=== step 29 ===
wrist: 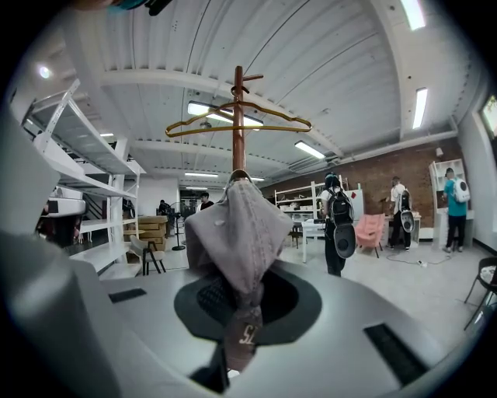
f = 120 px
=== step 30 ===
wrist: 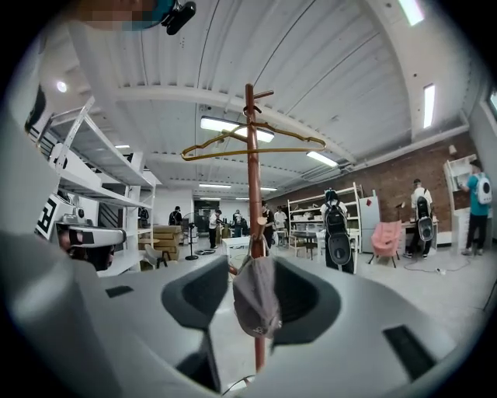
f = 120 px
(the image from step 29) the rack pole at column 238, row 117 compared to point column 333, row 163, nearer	The rack pole at column 238, row 117
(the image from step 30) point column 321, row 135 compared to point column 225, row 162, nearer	Point column 321, row 135
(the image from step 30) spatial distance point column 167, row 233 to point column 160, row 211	3.1 meters
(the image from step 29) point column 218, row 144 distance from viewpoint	3.0 meters
